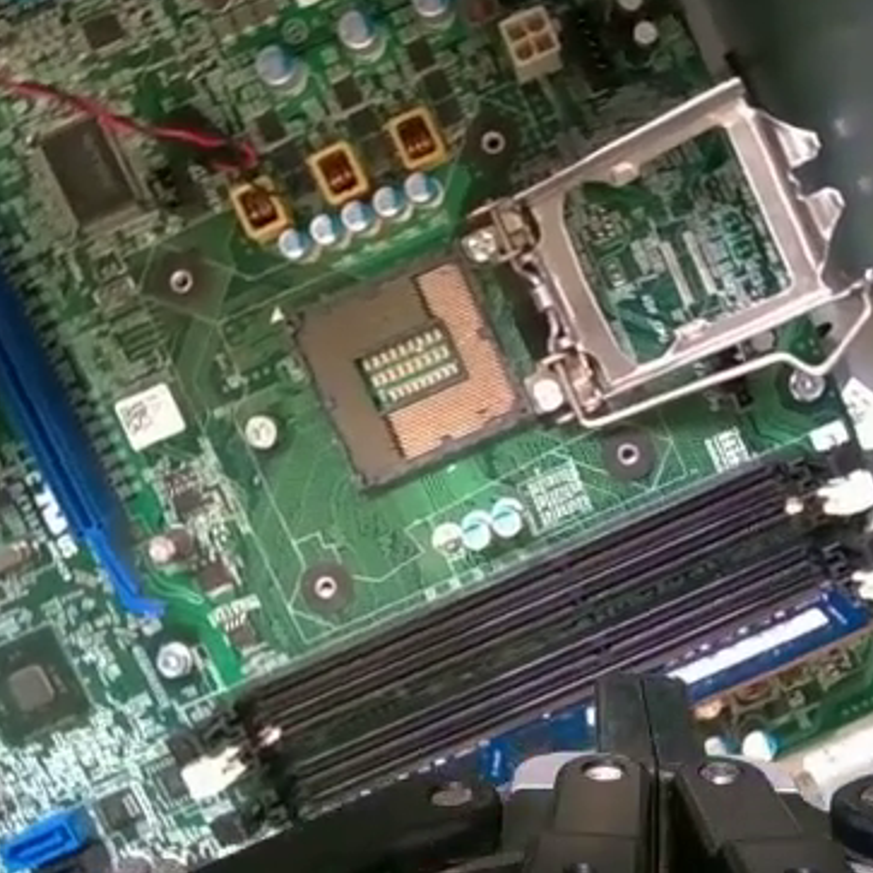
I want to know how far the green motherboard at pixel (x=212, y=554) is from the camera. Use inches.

8 inches

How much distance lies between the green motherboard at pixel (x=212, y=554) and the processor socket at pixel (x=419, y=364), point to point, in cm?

6 centimetres

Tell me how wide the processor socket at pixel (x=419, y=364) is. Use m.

0.04 metres

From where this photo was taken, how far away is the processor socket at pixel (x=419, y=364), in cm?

21 centimetres

